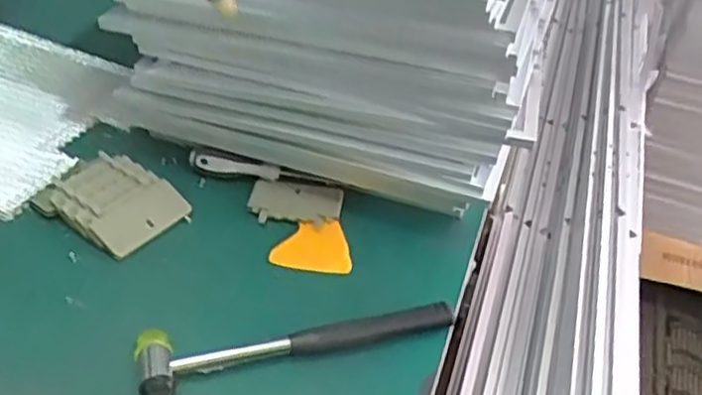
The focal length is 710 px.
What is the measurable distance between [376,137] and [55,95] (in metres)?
0.392

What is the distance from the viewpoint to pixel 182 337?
605mm

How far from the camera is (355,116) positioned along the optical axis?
1.946ft

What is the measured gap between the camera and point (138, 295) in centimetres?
60.0

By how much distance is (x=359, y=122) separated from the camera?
23.47 inches

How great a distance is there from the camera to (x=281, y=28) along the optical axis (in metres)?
0.543

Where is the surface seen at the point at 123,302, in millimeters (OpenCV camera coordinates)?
(-192, 88, 598)

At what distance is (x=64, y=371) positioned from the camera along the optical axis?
59.3cm

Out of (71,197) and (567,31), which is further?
(567,31)

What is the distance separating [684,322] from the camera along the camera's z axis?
1.160 m

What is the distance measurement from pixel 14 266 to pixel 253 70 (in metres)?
0.264

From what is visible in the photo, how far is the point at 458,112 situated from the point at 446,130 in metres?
0.020

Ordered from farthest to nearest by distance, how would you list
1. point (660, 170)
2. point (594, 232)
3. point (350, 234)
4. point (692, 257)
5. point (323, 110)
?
point (660, 170)
point (692, 257)
point (594, 232)
point (350, 234)
point (323, 110)

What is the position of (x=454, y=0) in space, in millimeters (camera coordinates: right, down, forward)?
(71, -135, 486)

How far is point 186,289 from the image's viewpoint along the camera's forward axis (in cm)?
60.4

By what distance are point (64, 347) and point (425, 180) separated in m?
0.335

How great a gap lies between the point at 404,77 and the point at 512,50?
8.8 cm

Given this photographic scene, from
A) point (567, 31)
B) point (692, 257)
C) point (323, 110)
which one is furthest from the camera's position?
point (567, 31)

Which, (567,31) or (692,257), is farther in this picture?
(567,31)

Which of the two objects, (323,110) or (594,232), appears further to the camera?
(594,232)

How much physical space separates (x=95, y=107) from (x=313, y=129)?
0.960 feet

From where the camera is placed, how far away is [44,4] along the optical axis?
2.483 ft

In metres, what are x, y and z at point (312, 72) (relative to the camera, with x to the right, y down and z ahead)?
(-0.031, -0.101, 0.572)
